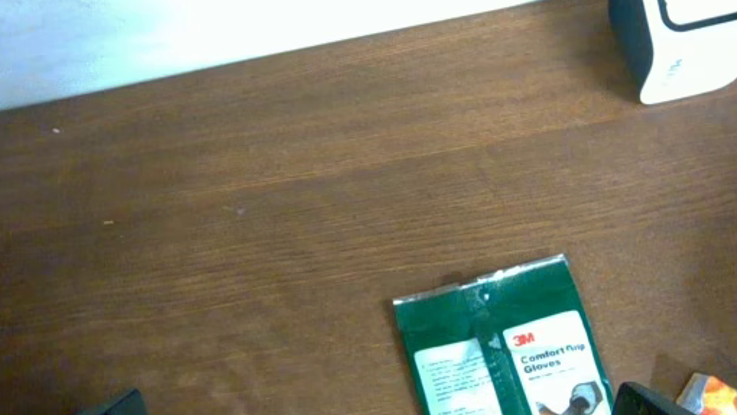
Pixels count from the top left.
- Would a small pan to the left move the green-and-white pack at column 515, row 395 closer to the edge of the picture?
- yes
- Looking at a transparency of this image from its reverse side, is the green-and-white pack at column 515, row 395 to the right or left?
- left
